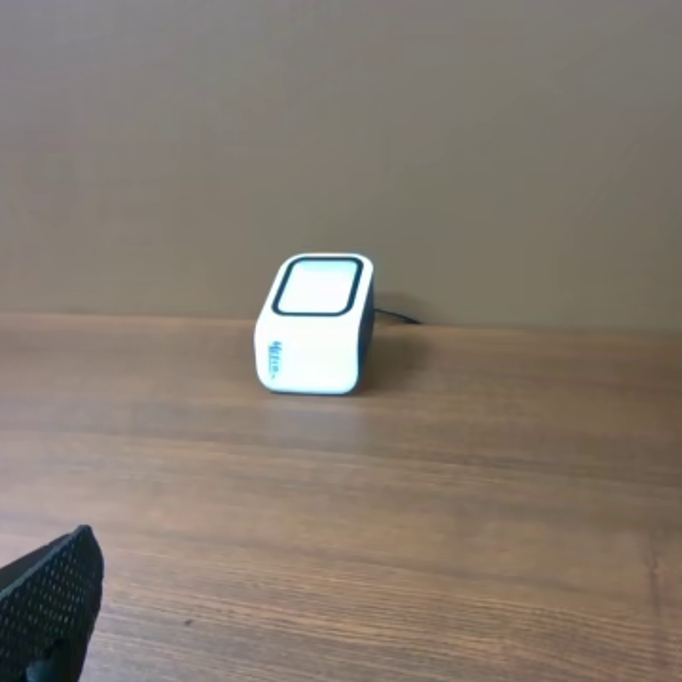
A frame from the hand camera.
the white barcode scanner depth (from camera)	21 inches
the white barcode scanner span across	4 inches
